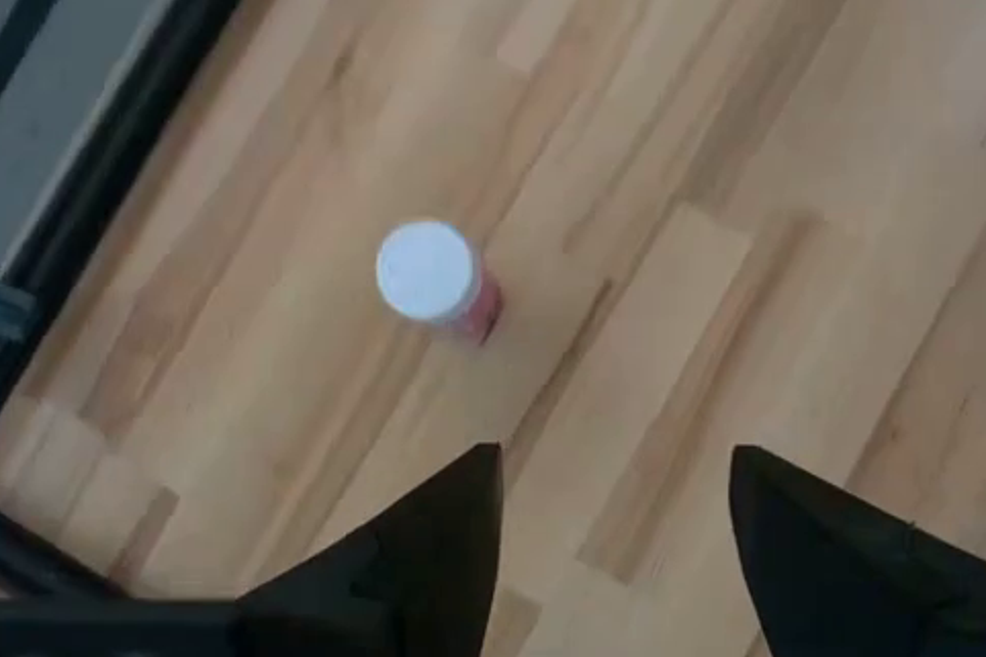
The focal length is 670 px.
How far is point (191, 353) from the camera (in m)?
0.339
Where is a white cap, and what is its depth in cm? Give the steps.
Pixel: (428, 267)
Endpoints: (377, 272), (479, 272)
Span in the image = 479 - 377 = 102 px
Physical span ≈ 3.9 cm
Distance from the camera = focal length · physical span / span in the image = 670 · 3.9 / 102 = 25.6 cm
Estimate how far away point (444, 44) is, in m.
0.340
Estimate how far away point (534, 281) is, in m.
0.330
